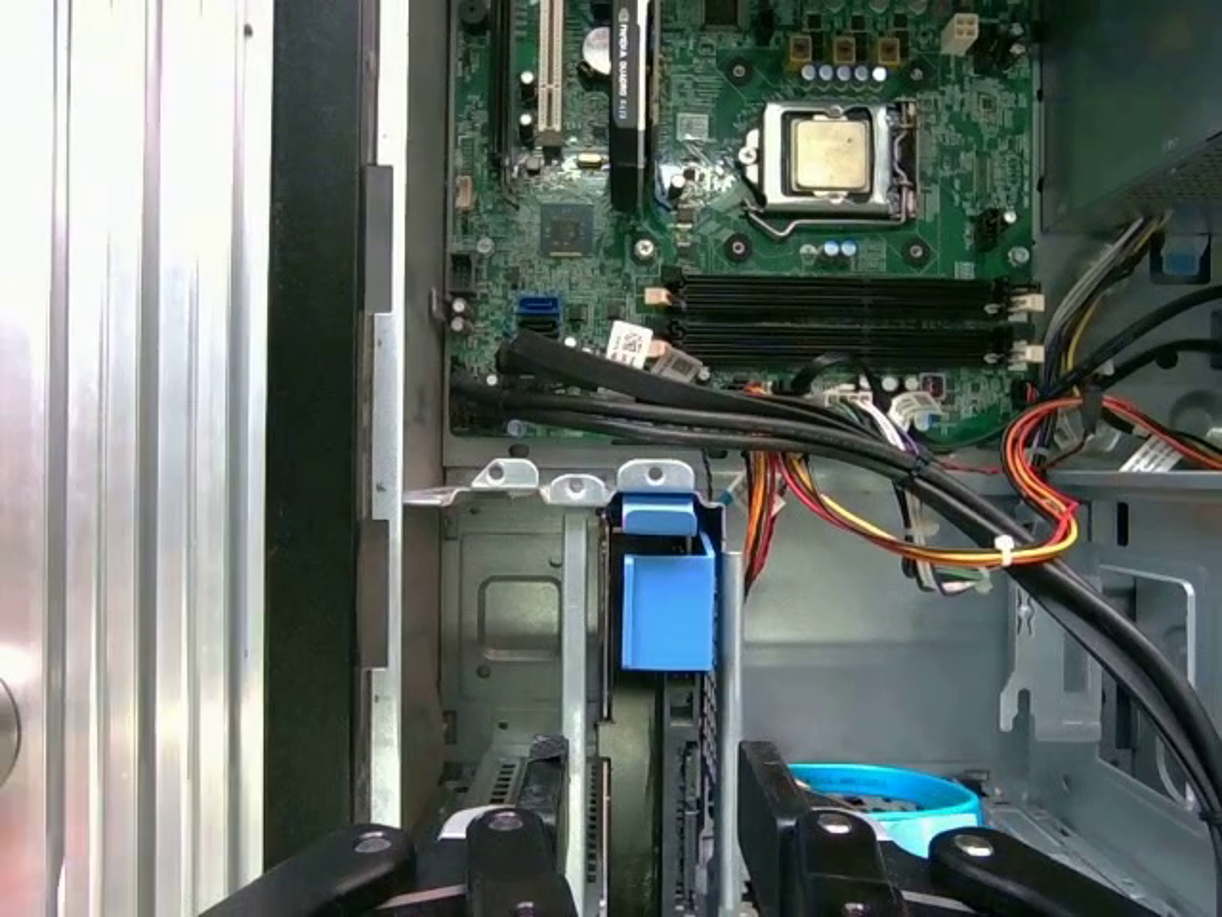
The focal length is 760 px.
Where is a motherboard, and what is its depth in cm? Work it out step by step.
Location: (711, 191)
Edges: (449, 219), (1033, 219)
Size in pixels = 1033 − 449 = 584 px
Physical size ≈ 24.8 cm
Depth = focal length × physical size ÷ size in pixels = 760 × 24.8 ÷ 584 = 32.3 cm
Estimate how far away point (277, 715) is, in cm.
15.5
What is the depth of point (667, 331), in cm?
30.5
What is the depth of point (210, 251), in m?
0.33
